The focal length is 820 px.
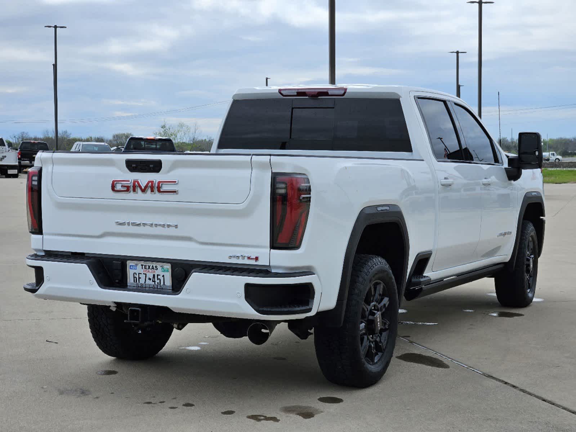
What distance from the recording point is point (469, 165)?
22.5ft

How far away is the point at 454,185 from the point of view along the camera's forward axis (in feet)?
21.2

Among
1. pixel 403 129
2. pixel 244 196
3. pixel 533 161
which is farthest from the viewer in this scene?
pixel 533 161

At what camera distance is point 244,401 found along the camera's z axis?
5.08m

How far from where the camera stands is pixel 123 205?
4.99 meters

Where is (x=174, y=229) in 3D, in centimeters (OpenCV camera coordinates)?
(-67, 8, 482)

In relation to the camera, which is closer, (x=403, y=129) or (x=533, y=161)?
(x=403, y=129)

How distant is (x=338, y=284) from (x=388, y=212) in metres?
0.74

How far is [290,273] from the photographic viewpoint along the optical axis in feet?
15.0

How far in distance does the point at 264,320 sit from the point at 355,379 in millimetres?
763

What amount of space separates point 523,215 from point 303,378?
372cm

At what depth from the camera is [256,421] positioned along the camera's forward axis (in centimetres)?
466

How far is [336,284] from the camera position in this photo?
4852 mm

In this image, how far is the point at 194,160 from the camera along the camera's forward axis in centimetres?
476

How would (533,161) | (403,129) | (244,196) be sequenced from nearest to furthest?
(244,196) < (403,129) < (533,161)

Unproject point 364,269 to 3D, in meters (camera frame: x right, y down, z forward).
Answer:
(0.48, 0.33, 5.19)

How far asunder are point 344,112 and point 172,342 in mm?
2334

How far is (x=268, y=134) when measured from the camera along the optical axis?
6875mm

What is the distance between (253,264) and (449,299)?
4.81m

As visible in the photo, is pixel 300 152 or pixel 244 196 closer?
pixel 244 196

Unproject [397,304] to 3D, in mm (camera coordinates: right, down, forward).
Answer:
(748, 604, 5625)

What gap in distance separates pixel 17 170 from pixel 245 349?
39405 mm
